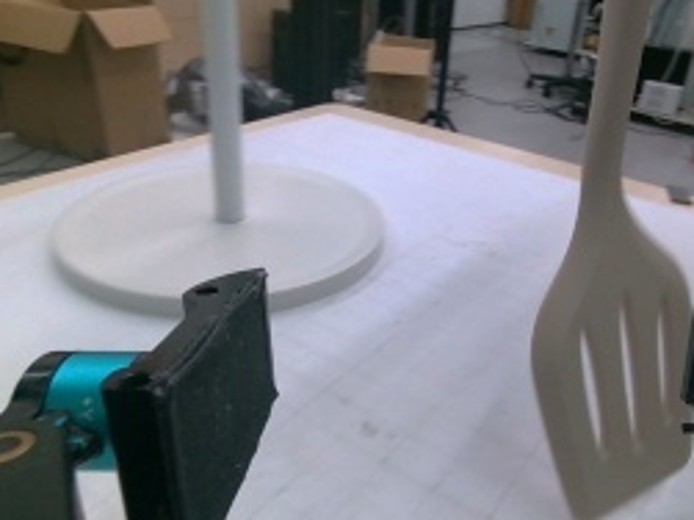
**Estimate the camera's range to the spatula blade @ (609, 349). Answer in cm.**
19cm from the camera.

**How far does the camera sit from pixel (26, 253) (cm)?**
Looks like 39cm.

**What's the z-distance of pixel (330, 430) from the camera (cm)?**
It's 26cm away.

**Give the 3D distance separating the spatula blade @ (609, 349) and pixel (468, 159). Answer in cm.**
It's about 42cm.

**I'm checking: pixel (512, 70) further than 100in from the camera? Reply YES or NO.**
YES

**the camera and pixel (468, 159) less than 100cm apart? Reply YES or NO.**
YES

